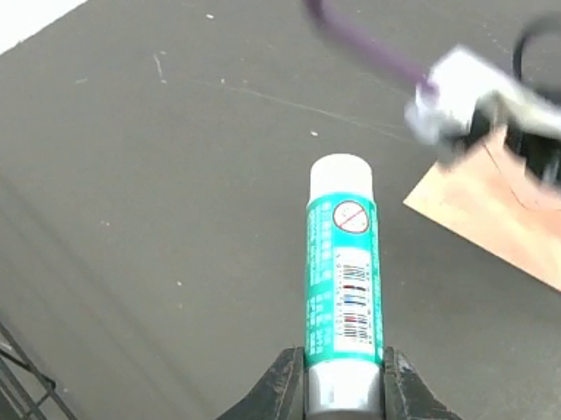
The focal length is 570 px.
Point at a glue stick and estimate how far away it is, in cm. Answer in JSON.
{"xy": [342, 270], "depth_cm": 14.4}
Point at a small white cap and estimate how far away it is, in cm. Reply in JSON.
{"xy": [336, 173], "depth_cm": 15.6}
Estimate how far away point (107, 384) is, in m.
0.386
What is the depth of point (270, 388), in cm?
11.3
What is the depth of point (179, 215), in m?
0.447
